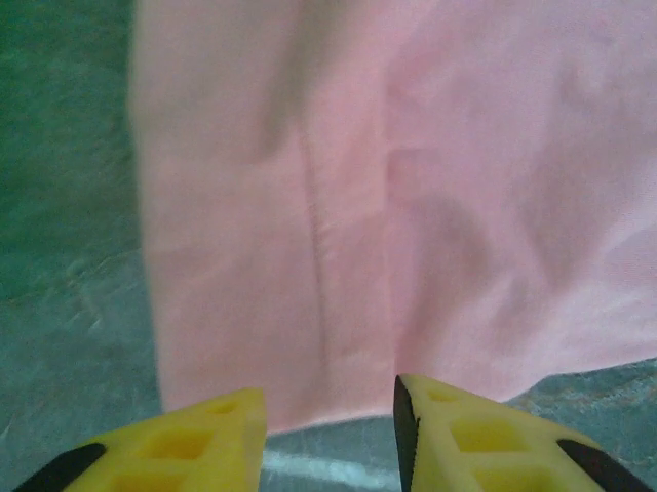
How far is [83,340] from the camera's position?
0.126 metres

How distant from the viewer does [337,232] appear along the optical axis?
0.131m

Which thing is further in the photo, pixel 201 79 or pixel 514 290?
pixel 514 290

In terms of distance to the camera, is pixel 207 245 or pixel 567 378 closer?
pixel 207 245

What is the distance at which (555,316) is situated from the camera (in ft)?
0.478

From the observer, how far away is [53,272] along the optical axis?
12.2 cm

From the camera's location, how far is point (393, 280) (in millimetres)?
136

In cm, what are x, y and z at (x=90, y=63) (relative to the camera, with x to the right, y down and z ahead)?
(-6.7, -5.3, 11.5)

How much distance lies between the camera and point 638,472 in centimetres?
16.0

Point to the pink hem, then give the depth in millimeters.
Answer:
(339, 308), 135 millimeters

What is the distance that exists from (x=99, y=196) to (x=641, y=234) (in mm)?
185

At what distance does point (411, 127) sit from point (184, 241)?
80mm

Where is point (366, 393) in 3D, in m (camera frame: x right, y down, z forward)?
(0.015, 0.051, 0.141)

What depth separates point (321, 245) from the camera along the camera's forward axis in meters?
0.131

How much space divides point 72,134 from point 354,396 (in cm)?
12.2

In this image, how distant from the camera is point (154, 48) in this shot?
117 mm

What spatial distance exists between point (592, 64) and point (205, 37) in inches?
4.95
